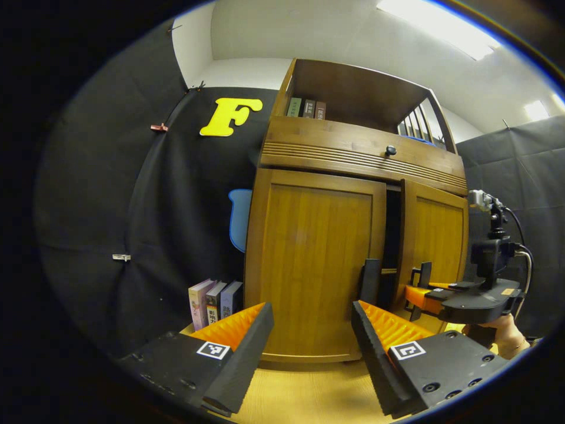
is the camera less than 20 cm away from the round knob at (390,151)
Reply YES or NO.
NO
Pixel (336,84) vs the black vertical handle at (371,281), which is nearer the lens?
the black vertical handle at (371,281)
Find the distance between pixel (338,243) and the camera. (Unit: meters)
about 0.341 m
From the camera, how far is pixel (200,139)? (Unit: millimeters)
about 828 mm
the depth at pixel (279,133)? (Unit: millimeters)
about 387 mm
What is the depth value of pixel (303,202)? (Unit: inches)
about 14.0 in
